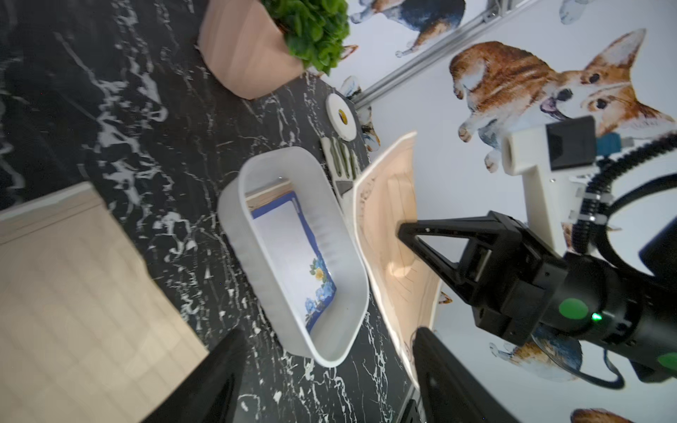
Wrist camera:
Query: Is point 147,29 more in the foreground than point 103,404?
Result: no
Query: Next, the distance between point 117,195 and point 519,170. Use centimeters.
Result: 31.9cm
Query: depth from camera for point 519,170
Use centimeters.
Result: 17.0cm
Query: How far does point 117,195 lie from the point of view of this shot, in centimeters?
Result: 20.0cm
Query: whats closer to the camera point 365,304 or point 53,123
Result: point 53,123
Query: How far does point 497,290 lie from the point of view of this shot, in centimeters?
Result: 17.8cm
